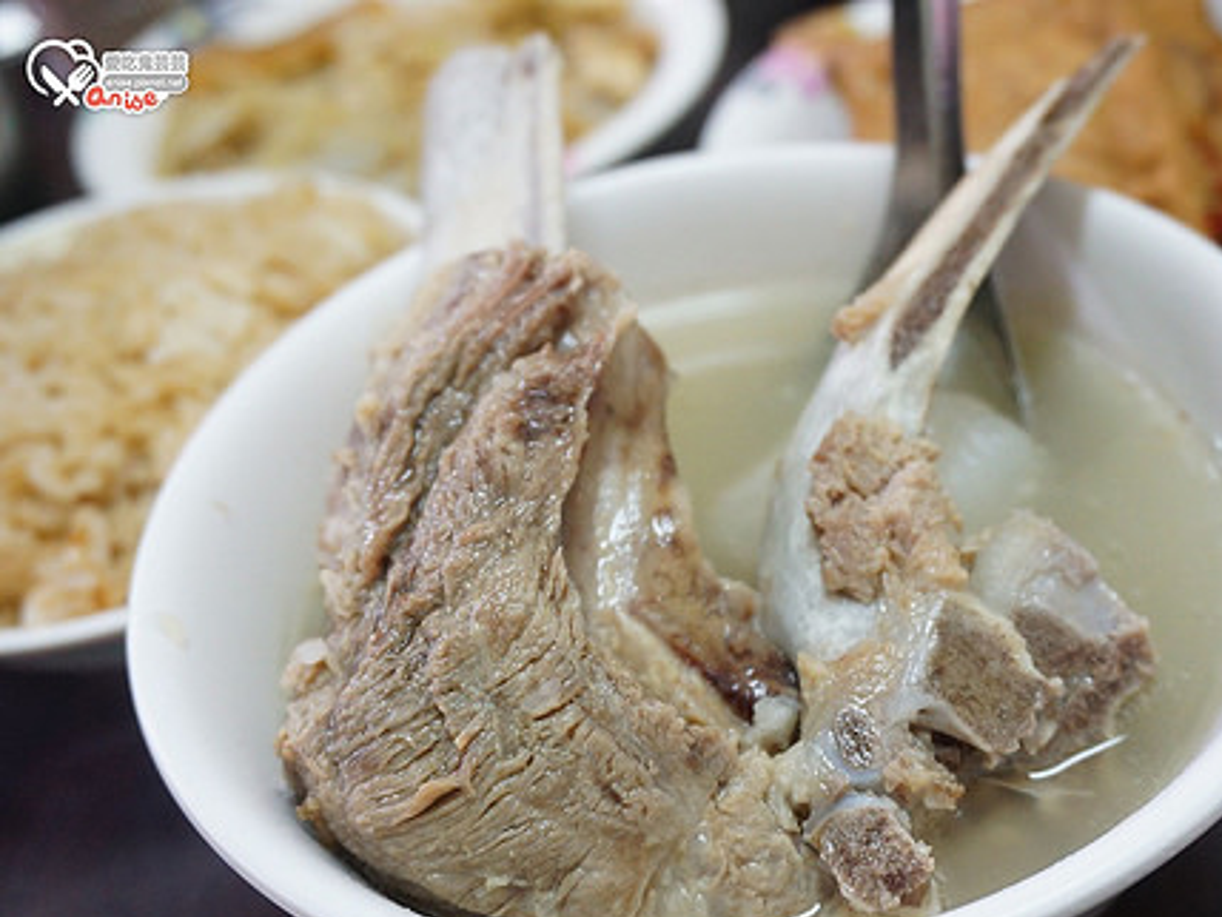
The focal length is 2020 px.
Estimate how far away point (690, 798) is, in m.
0.206
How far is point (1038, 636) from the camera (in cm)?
21.4
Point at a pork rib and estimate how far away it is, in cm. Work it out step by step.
Position in the image: (907, 545)
Edge pixels: (855, 904), (1061, 84)
Size in the image = sqrt((1061 - 855)^2 + (904 - 84)^2) = 845 px
Real size: about 9.1 cm
Depth = focal length * real size / size in the image = 2020 * 9.1 / 845 = 21.8 cm
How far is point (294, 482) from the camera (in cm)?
25.3
